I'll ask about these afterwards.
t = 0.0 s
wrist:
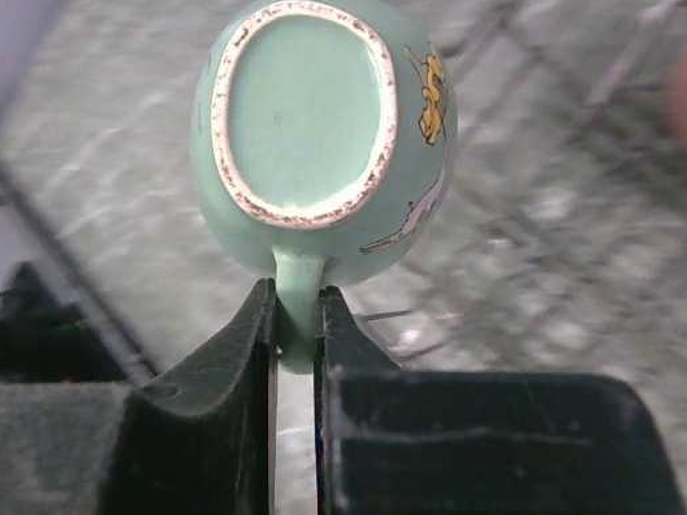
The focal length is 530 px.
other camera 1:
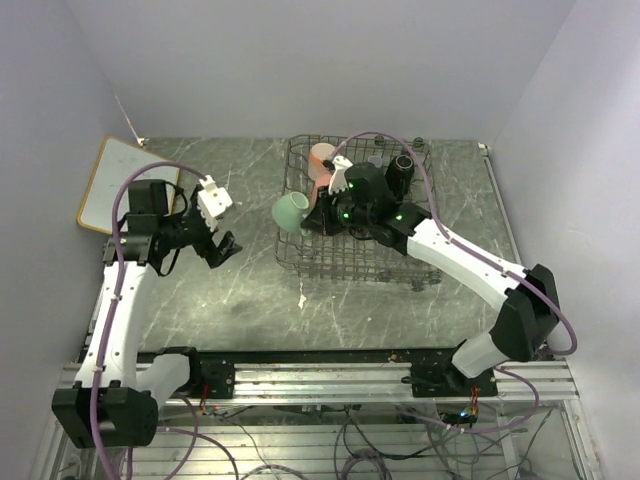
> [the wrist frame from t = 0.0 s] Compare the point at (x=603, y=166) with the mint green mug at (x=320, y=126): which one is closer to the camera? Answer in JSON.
{"answer": "mint green mug at (x=320, y=126)"}
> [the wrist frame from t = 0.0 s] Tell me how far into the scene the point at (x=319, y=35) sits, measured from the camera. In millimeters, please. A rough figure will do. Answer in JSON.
{"answer_mm": 113}
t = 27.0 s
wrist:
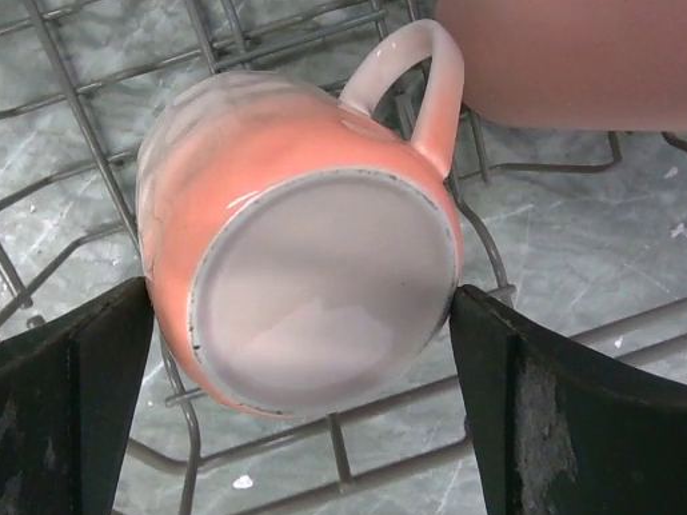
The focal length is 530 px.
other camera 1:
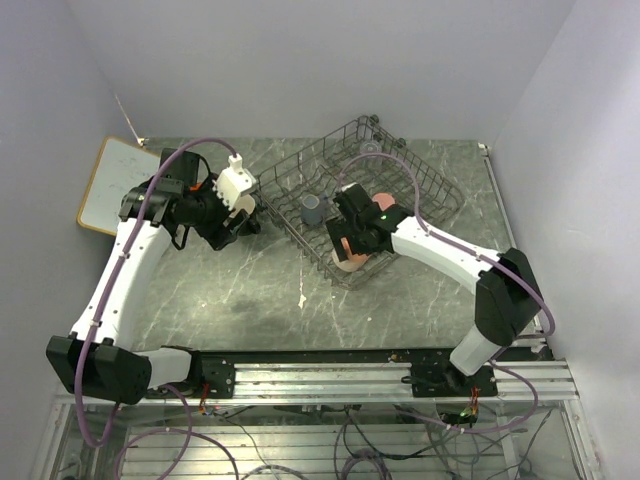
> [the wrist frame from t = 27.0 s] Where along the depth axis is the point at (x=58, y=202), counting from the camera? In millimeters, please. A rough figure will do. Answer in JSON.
{"answer_mm": 220}
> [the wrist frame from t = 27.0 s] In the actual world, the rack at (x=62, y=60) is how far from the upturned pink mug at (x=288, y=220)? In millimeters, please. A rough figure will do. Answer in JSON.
{"answer_mm": 154}
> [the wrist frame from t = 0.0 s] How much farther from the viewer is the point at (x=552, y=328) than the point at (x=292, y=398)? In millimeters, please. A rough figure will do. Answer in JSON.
{"answer_mm": 253}
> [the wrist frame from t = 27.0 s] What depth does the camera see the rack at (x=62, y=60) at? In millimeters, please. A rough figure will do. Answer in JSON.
{"answer_mm": 200}
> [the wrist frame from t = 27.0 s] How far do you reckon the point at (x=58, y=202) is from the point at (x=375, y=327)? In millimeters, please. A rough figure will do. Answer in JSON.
{"answer_mm": 165}
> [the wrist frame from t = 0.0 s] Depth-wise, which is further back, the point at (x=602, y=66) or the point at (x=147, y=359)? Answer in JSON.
{"answer": "point at (x=147, y=359)"}
